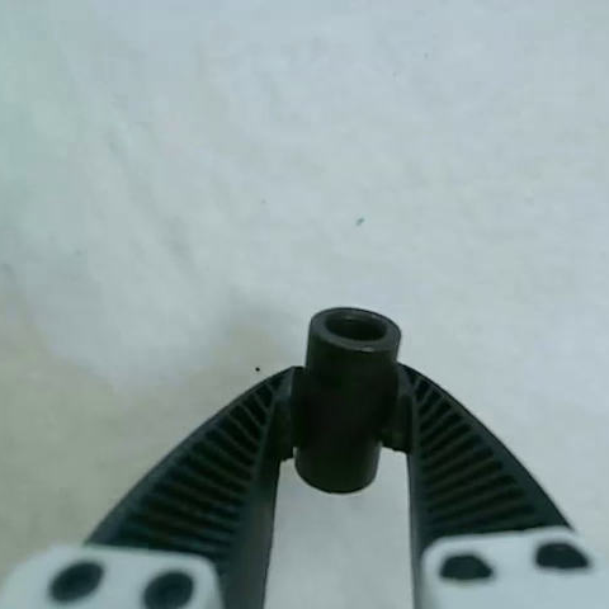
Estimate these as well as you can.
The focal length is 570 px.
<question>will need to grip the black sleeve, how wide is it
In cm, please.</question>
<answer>2.4</answer>
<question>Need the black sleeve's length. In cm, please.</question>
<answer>4.1</answer>
